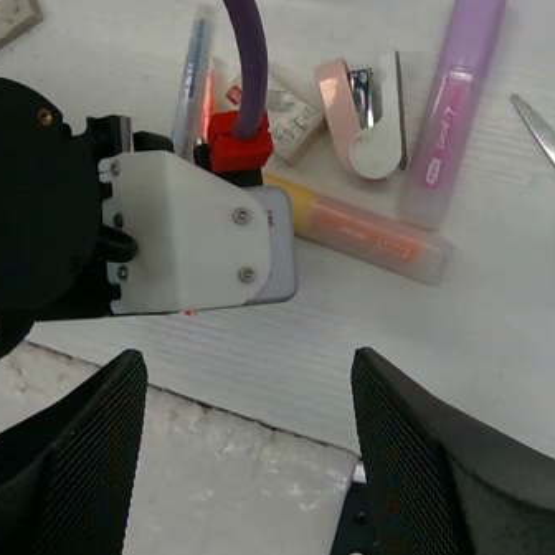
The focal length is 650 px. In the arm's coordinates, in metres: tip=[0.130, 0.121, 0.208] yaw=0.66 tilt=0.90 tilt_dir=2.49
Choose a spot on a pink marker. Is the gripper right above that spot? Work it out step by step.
Pink marker: pixel (478, 14)
Where the gripper would land: (373, 300)
Gap right in the picture ~ 0.052 m
Gap up in the picture ~ 0.138 m
Picture right, in the arm's axes = (cos(yaw), sin(yaw)) = (cos(0.66), sin(0.66)) = (0.790, 0.613)
Picture up, in the arm's axes = (-sin(yaw), cos(yaw)) = (-0.613, 0.790)
Move = gap right * picture right + gap up * picture up = 0.052 * (0.790, 0.613) + 0.138 * (-0.613, 0.790) = (-0.044, 0.141) m
Target = tip + move = (0.130, 0.121) + (-0.044, 0.141) = (0.086, 0.262) m
Length of the move = sqrt((-0.044)**2 + 0.141**2) = 0.148 m
Lined up (within 0.02 m)? 0.148 >= 0.02, so no
